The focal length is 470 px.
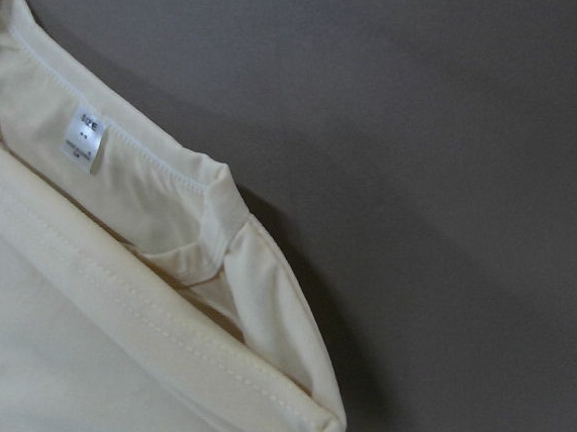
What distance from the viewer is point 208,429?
19.2 centimetres

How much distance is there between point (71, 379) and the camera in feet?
0.723

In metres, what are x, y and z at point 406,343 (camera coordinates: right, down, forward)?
(0.049, 0.053, 0.194)

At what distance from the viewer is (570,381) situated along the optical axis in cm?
17.9

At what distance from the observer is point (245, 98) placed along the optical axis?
0.665 ft

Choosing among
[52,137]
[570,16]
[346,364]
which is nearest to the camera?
[570,16]

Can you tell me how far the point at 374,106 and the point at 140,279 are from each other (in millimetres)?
120

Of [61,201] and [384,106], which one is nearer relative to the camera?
[384,106]

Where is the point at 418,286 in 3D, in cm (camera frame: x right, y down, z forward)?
(5.3, 2.9, 19.1)

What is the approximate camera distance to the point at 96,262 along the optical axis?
20.2 centimetres

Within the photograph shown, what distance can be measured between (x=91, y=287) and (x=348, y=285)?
11.1 centimetres

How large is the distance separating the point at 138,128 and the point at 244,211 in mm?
66

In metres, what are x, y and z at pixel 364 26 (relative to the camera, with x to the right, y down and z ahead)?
(0.030, -0.076, 0.188)

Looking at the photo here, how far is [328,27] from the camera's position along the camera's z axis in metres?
0.191

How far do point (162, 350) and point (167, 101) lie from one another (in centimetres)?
11.0

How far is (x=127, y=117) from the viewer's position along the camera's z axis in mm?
215

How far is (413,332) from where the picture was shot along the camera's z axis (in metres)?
0.193

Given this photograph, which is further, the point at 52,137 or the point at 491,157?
the point at 52,137

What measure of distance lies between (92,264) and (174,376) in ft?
0.202

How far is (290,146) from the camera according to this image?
0.654ft

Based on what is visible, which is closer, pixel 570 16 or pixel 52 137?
pixel 570 16

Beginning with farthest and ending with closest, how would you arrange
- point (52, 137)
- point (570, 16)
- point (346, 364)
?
1. point (52, 137)
2. point (346, 364)
3. point (570, 16)

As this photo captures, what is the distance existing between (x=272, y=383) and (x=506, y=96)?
138mm
